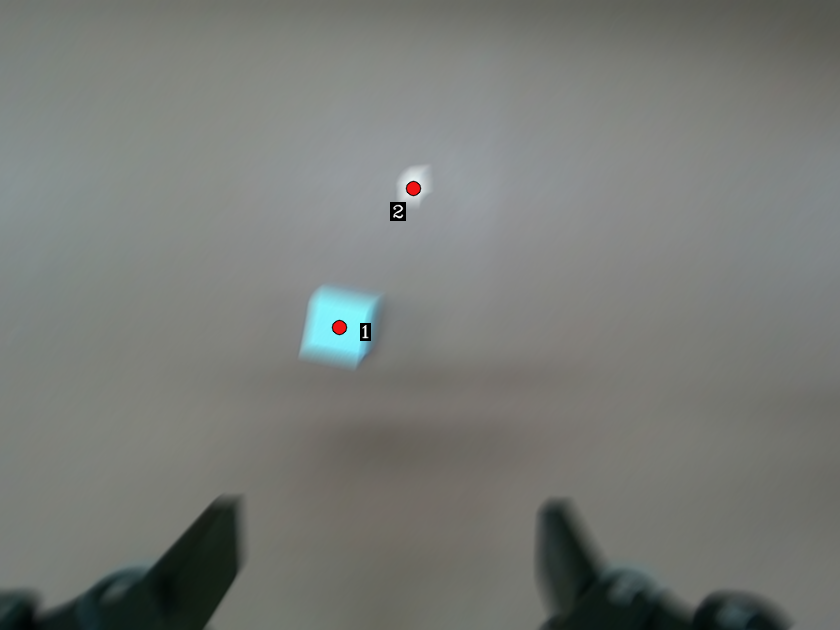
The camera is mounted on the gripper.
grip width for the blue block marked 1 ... 7 centimetres
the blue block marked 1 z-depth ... 51 centimetres
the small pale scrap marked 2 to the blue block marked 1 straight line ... 17 centimetres
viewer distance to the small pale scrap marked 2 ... 55 centimetres
